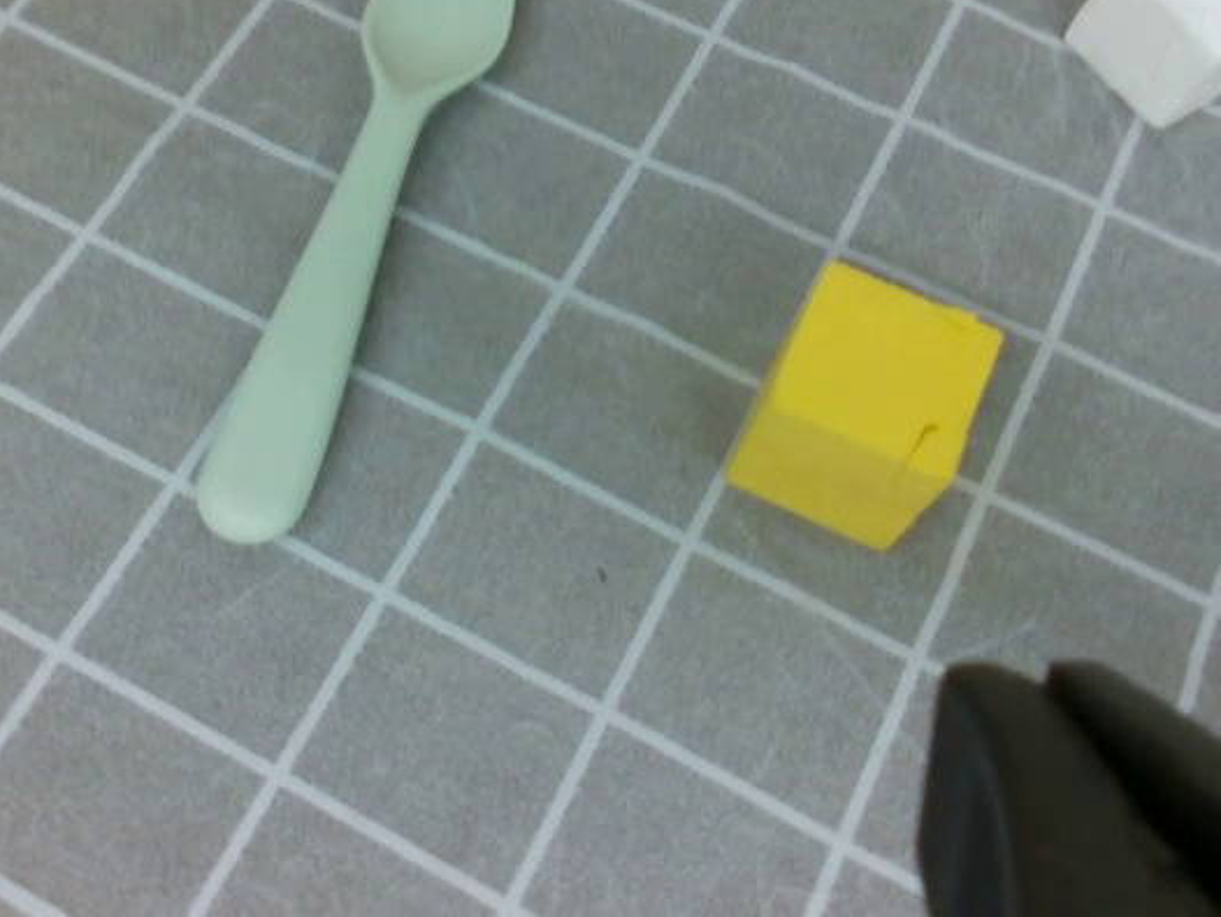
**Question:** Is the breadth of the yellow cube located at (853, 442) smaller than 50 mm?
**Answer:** Yes

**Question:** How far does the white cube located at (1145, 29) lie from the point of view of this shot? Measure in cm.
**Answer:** The depth is 31.9 cm.

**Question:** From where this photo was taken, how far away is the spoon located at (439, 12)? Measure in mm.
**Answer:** Somewhere near 328 mm.

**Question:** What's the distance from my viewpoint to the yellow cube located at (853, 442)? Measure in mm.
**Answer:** The depth is 254 mm.

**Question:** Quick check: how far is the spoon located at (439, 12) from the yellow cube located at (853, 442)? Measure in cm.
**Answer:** 14.4 cm or so.

